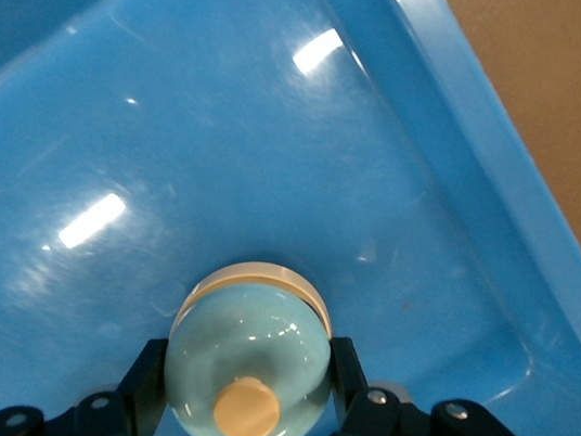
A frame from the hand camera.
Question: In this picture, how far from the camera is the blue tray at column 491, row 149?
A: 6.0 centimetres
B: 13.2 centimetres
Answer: B: 13.2 centimetres

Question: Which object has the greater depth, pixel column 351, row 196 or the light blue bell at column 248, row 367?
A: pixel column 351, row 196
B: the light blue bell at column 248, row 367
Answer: A: pixel column 351, row 196

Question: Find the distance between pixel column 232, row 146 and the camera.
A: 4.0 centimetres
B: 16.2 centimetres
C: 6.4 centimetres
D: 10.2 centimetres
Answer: B: 16.2 centimetres

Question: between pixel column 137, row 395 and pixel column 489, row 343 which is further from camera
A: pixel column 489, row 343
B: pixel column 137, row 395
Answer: A: pixel column 489, row 343

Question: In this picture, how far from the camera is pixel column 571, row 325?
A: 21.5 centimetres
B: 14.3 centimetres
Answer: B: 14.3 centimetres

